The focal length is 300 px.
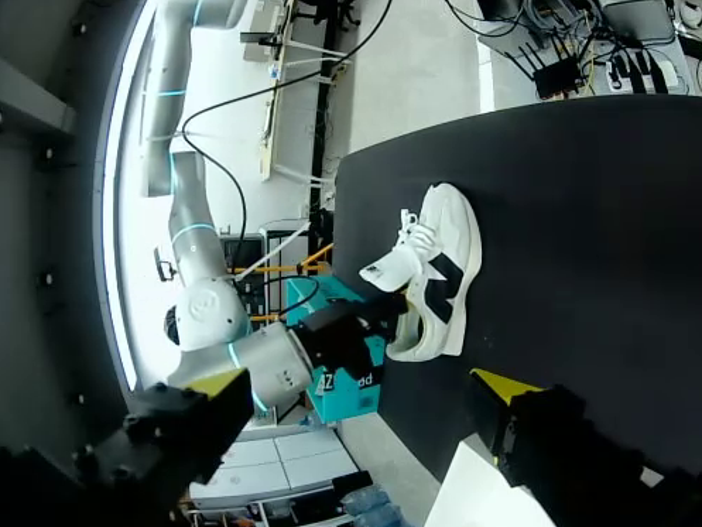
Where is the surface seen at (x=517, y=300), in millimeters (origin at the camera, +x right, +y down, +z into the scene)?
(228, 50, 360)

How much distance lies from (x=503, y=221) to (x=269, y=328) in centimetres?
35.0

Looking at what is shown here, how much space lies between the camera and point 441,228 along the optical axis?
425mm

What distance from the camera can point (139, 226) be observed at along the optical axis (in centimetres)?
272.6

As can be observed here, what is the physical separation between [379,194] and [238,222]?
2.878 m

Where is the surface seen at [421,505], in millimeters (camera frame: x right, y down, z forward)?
(532, 1872, 1688)

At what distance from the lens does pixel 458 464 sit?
0.261m

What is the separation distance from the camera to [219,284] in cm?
39.0

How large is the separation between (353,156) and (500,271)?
59.6 centimetres

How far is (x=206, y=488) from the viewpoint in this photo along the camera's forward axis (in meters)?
2.165

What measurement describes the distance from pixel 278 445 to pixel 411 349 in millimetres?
3366

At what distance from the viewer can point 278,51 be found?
2.588 m

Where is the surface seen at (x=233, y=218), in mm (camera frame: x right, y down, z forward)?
(-1341, -519, 3194)

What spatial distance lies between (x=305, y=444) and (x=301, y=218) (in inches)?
108.10

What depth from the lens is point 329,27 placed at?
3.105m

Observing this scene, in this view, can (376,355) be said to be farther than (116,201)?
No

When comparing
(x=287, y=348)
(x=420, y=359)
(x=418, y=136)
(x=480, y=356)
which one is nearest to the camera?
(x=287, y=348)

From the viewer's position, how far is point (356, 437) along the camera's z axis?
2769 millimetres

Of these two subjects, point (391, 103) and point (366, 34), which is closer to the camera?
point (391, 103)

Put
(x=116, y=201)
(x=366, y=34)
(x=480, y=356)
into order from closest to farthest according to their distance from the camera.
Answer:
(x=480, y=356) < (x=366, y=34) < (x=116, y=201)

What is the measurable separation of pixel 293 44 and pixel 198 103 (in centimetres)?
128.6

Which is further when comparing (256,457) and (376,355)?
(256,457)

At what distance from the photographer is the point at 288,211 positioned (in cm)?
346.8
